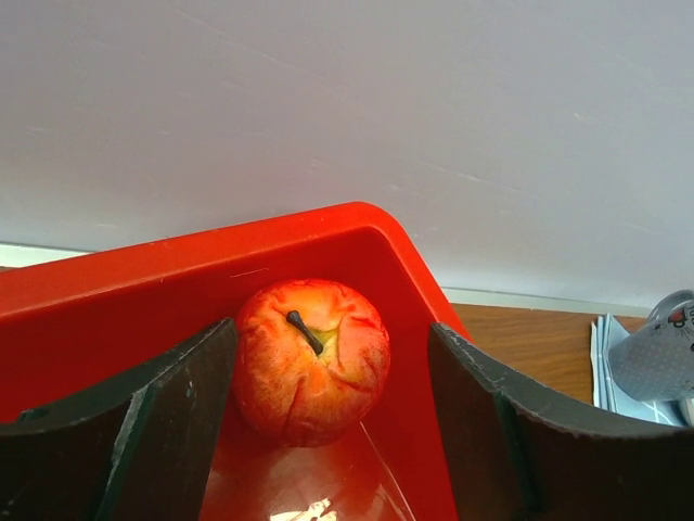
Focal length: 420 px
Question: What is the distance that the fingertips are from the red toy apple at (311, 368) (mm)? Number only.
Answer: 14

